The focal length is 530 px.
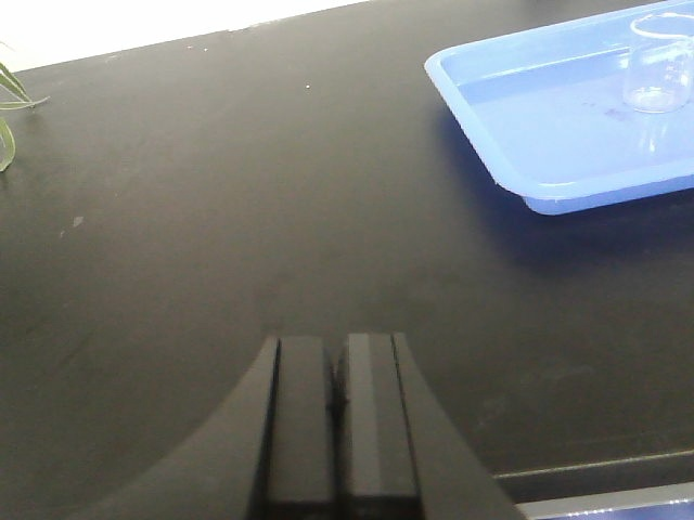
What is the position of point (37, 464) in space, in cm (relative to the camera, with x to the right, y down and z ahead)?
(-14.5, 10.8, 25.7)

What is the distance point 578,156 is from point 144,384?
0.311m

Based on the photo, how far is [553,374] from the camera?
0.244 meters

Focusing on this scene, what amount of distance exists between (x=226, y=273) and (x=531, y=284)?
0.604ft

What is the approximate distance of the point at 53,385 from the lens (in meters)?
0.295

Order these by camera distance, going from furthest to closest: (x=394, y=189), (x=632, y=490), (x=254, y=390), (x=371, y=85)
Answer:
(x=371, y=85) > (x=394, y=189) > (x=632, y=490) > (x=254, y=390)

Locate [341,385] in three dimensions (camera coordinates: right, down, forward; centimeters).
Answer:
(0.0, 2.7, 9.8)

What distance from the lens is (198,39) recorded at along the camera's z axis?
0.769 meters

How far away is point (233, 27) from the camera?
796 mm

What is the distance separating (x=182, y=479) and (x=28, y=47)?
92.7 centimetres

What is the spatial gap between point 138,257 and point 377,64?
33.7 cm

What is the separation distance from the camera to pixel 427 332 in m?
0.276

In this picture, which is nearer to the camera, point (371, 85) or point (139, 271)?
point (139, 271)

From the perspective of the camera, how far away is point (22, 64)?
82.5cm

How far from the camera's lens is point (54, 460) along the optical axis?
0.841 feet

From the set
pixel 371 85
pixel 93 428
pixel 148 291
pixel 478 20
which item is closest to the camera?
pixel 93 428

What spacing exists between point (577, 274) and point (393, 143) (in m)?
0.195

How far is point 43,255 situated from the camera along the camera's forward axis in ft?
1.316

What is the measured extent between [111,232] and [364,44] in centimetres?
37.7

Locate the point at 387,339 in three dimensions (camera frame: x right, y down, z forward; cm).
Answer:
(0.9, 2.0, 10.8)

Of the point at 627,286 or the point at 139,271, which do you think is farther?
the point at 139,271

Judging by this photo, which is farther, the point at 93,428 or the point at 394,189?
the point at 394,189

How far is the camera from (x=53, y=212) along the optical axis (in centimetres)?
44.9
